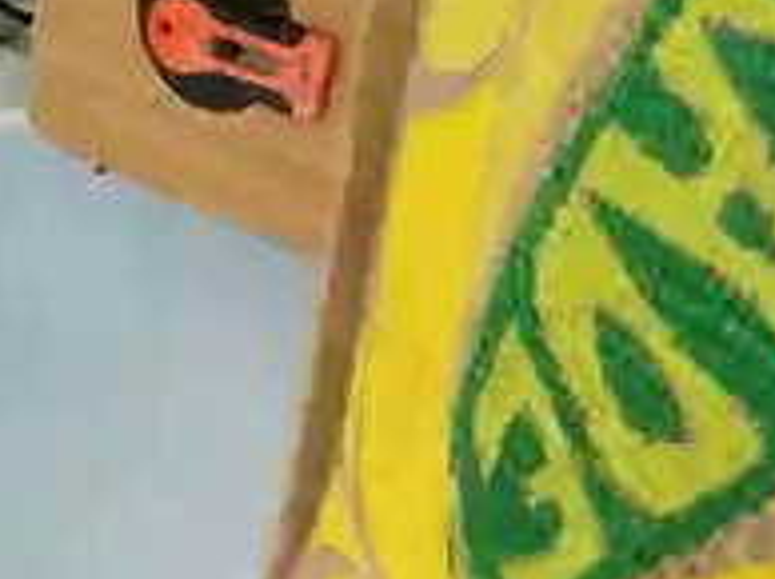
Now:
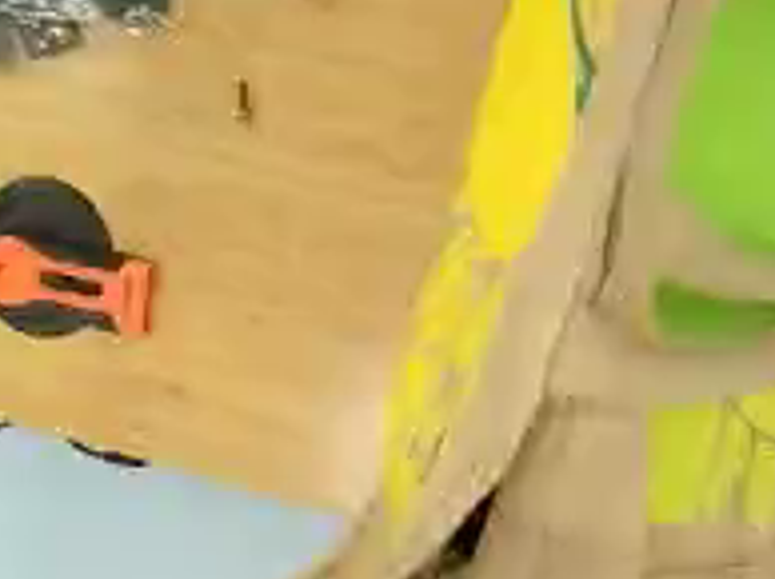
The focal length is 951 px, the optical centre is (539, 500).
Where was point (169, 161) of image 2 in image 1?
out of view
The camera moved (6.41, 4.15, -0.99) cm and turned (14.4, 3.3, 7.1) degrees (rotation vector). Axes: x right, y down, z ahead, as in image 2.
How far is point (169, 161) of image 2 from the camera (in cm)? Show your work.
Match in image 1: out of view, so can't triangulate
Depth: about 54.4 cm
